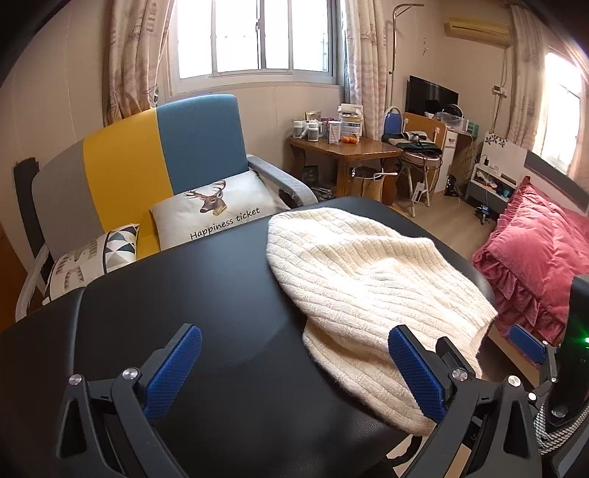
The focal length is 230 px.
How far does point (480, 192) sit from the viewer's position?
168.8 cm

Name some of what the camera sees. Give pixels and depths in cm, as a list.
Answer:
- deer cushion (213, 209): 80.8 cm
- sofa (147, 146): 73.7 cm
- black table (183, 294): 39.7 cm

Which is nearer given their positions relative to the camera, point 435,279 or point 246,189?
point 435,279

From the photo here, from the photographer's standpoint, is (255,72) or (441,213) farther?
(441,213)

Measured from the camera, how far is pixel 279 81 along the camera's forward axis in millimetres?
1116

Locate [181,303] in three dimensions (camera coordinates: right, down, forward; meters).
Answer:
(-0.208, 0.086, 0.379)

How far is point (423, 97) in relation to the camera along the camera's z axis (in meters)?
1.526

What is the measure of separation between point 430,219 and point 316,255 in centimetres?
162.5

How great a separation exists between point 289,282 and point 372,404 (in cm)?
22.5

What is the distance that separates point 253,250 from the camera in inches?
19.69

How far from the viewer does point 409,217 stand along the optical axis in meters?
1.590

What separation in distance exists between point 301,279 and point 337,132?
1108mm

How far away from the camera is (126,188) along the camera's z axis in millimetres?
755

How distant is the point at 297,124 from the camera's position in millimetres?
1205

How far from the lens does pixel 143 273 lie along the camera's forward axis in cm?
44.1

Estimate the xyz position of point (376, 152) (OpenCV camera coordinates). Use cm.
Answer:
(44.6, -56.8, 108.2)

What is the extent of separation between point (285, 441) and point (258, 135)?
142.7 cm

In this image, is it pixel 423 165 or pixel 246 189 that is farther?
pixel 423 165
